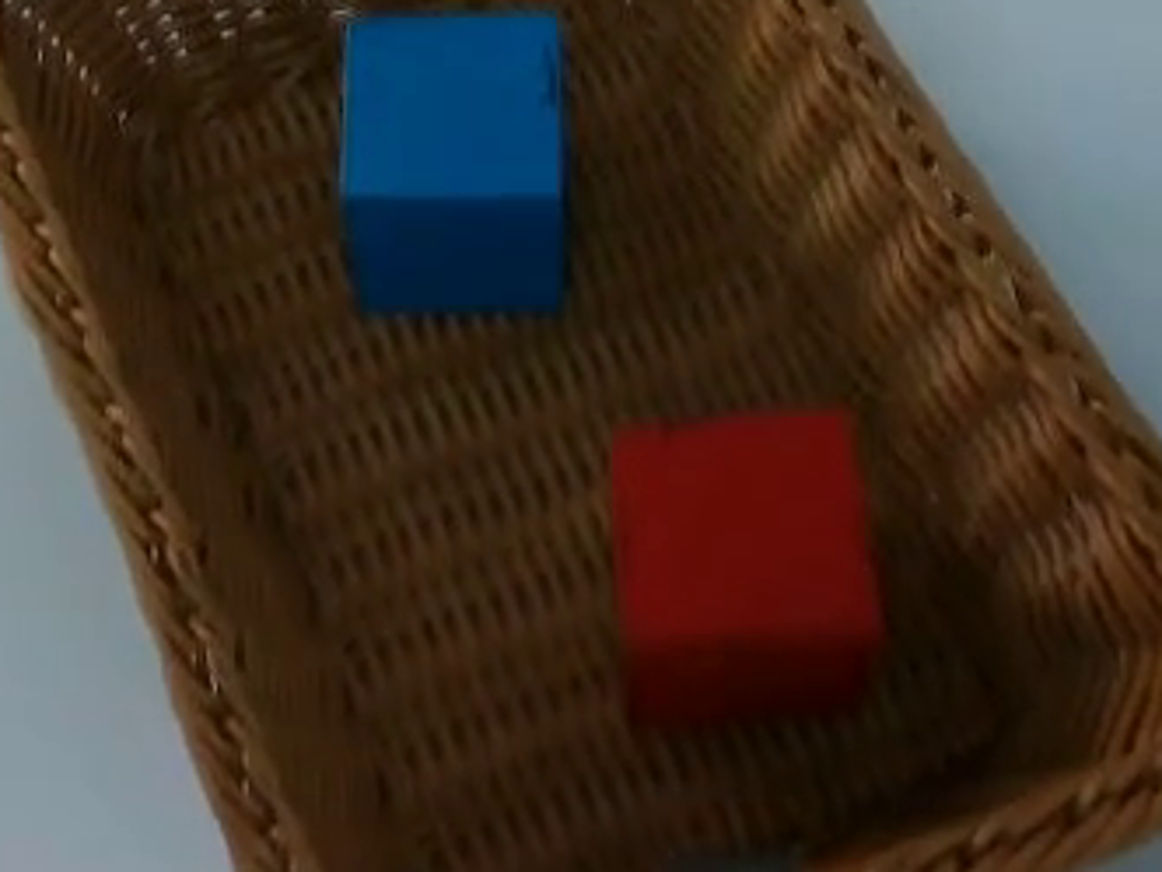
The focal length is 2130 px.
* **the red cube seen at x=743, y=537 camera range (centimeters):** 42.0
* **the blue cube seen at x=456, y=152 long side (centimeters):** 6.8
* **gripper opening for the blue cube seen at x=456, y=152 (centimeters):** 4.8
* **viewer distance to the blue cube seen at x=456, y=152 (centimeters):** 46.5
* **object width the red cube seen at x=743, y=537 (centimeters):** 4.9
